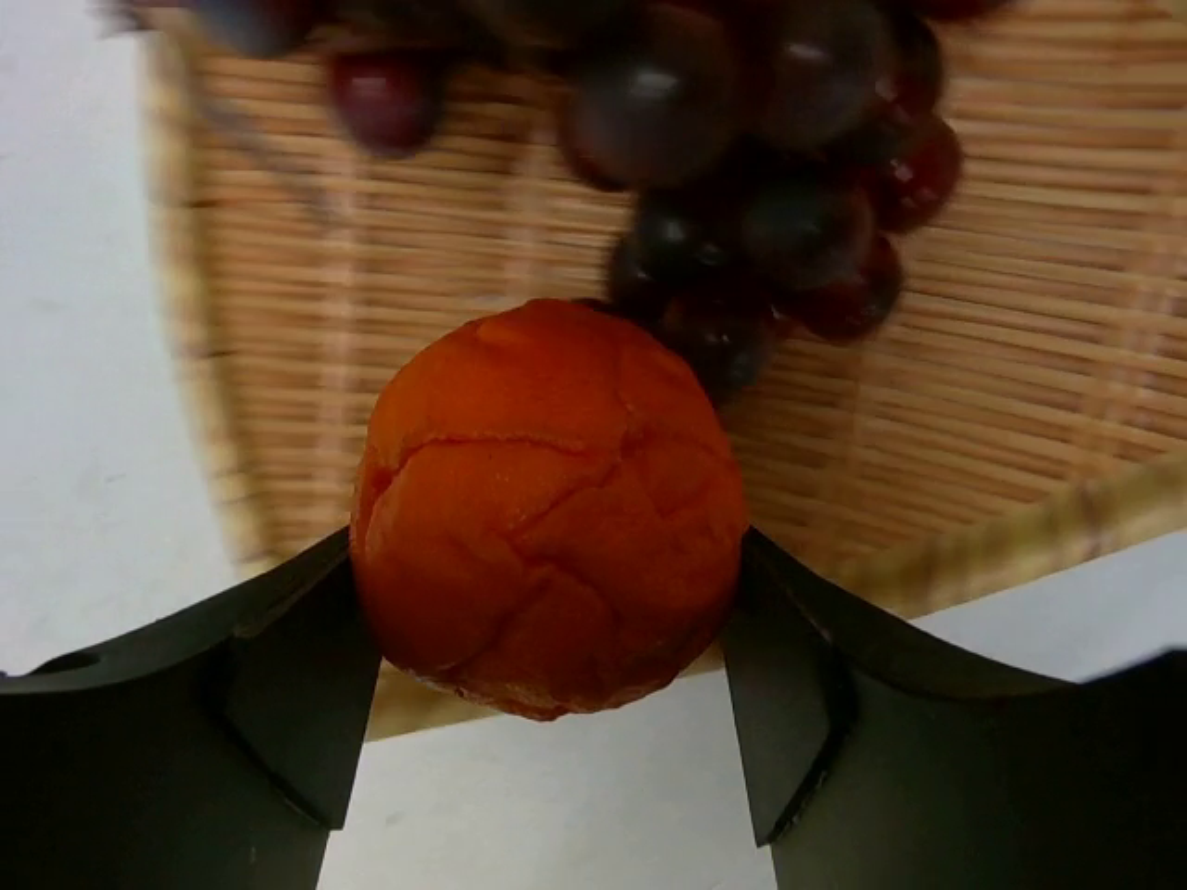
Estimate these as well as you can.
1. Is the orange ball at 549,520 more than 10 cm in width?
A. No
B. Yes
A
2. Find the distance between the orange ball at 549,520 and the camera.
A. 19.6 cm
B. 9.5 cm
B
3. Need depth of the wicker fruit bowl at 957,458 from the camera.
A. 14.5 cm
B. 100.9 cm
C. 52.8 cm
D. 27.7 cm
A
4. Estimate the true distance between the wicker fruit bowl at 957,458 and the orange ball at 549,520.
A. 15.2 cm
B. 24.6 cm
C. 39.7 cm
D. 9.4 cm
D
